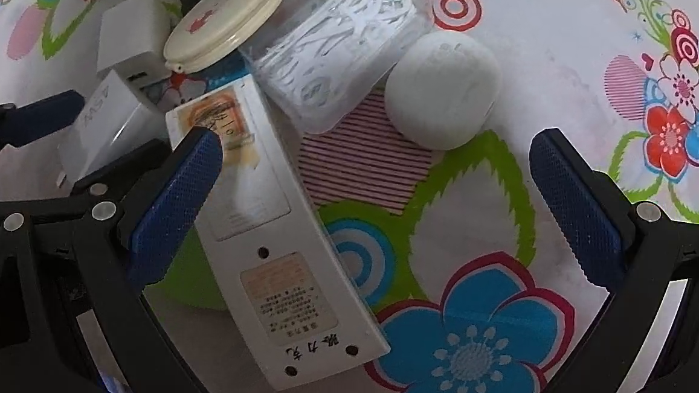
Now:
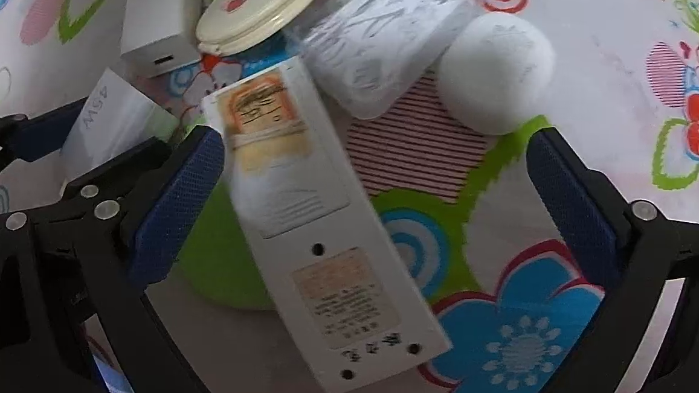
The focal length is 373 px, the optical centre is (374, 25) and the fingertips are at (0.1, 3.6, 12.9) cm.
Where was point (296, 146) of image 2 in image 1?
[246, 157]
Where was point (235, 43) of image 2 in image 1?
[195, 62]
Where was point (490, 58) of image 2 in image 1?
[435, 76]
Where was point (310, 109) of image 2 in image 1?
[260, 124]
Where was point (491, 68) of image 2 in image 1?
[436, 86]
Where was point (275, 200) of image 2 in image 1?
[226, 206]
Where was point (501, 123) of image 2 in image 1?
[446, 139]
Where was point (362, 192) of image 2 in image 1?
[305, 201]
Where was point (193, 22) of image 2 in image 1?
[161, 41]
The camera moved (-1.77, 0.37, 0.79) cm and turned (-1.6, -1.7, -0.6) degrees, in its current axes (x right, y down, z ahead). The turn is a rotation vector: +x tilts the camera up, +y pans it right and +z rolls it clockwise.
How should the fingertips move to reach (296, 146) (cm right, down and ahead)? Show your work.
Same point in image 1: (246, 157)
Lens distortion: too large to triangulate
Depth by eye ≈ 12.1 cm
Right of the camera ≈ -2.7 cm
Down from the camera ≈ 4.1 cm
Offset = (right, down, depth) - fingertips = (-2.7, 4.1, 12.1) - (0.1, 3.6, 12.9) = (-2.8, 0.5, -0.8) cm
If I closed now, would that point be between the fingertips? maybe
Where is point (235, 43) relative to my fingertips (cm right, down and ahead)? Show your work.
Same point in image 1: (195, 62)
Lens distortion: too large to triangulate
Depth by eye ≈ 14.6 cm
Right of the camera ≈ -5.7 cm
Down from the camera ≈ 0.7 cm
Offset = (right, down, depth) - fingertips = (-5.7, 0.7, 14.6) - (0.1, 3.6, 12.9) = (-5.8, -2.9, 1.7) cm
If I closed now, would that point be between the fingertips? no
